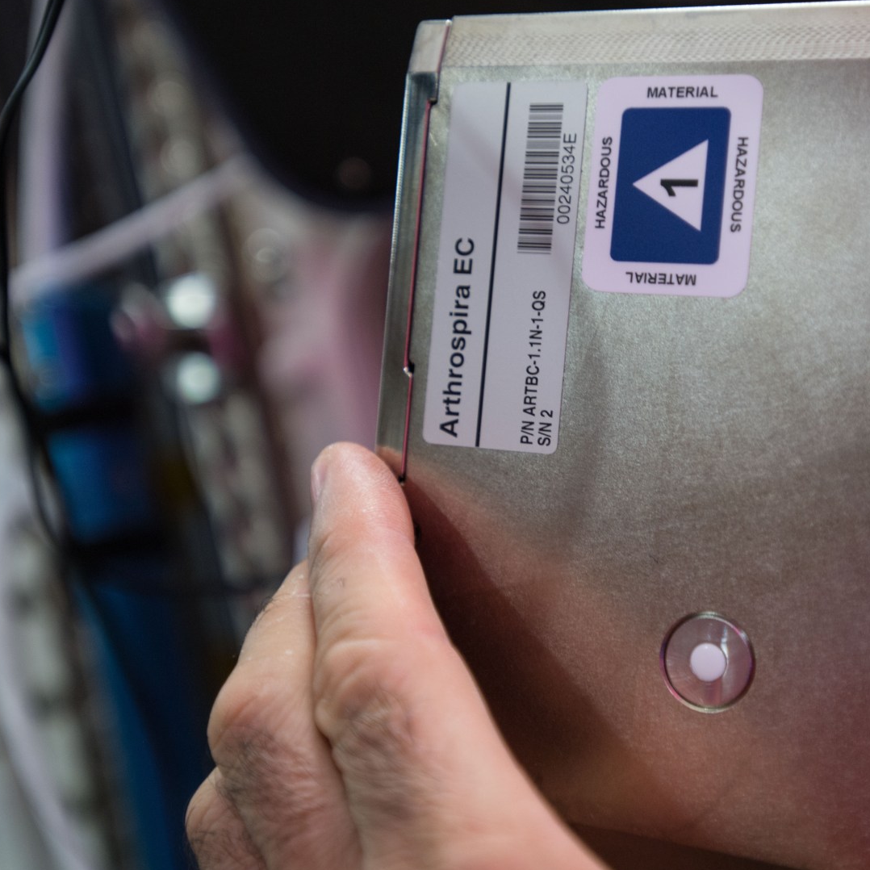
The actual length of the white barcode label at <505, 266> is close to 0.060 m.
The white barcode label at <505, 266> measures 0.022 m across.
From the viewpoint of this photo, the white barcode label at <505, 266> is 0.188 m away.
